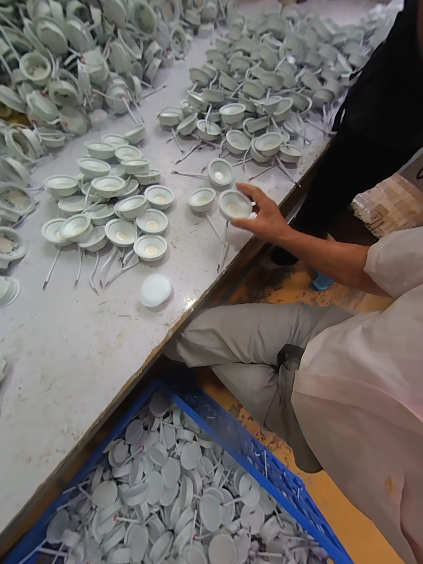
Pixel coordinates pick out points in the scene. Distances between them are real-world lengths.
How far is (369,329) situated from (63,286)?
58.1 cm

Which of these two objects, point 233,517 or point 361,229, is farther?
point 361,229

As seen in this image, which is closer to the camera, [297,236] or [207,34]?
[297,236]

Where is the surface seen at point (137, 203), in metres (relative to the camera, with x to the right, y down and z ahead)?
(-0.177, -0.187, 0.451)

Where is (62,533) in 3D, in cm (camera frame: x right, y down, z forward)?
(-47.4, 79.9, 60.3)

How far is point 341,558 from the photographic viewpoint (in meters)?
0.530

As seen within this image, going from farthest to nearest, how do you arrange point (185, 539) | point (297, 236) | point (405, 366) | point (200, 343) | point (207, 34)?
point (207, 34)
point (185, 539)
point (200, 343)
point (297, 236)
point (405, 366)

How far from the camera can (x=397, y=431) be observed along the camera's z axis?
18.2cm

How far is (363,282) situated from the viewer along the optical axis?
0.370 metres

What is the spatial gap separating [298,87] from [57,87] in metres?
0.690

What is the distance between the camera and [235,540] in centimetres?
52.9

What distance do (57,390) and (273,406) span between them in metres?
0.436

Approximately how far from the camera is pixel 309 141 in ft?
1.826

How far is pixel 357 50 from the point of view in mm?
656

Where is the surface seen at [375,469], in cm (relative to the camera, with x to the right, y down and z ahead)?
(16.8, 19.2, 19.4)

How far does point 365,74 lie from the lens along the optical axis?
0.451m

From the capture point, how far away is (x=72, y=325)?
1.336 feet

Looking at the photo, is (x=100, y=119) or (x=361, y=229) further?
(x=361, y=229)

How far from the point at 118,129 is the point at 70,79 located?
0.467ft

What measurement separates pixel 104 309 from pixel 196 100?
2.050ft

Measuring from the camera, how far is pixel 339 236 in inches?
34.53

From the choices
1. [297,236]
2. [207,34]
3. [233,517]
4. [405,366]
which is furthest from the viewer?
[207,34]

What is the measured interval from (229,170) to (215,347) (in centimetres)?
45.2
